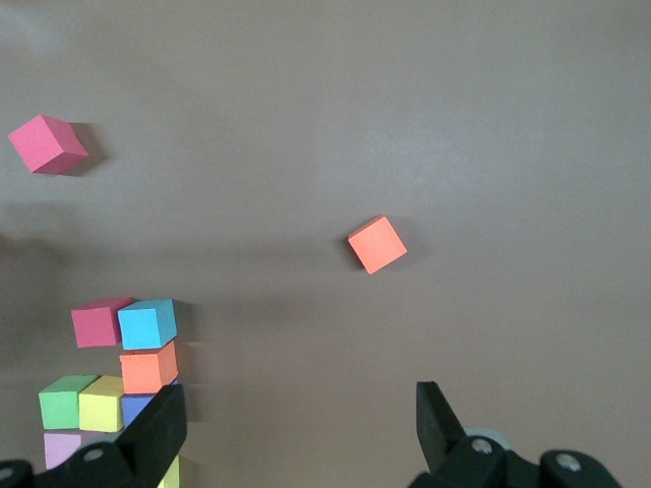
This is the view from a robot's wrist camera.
Q1. In pixel coordinates, is x of the purple block seen at (62, 442) minus x of the orange block seen at (376, 243) positive or negative?
A1. negative

Q2. Reading this photo left to right like a line of text, which comes first, the red block seen at (96, 322) or the orange block seen at (376, 243)?
A2. the red block

Q3. Does the purple block seen at (62, 442) come after or before the image centre in a right-to-left scan?
A3. after

Q4. If objects were handed over in order from the top of the image to the bottom, which of the orange block seen at (376, 243) or the blue block seen at (148, 322) would be handed over first?
A4. the orange block

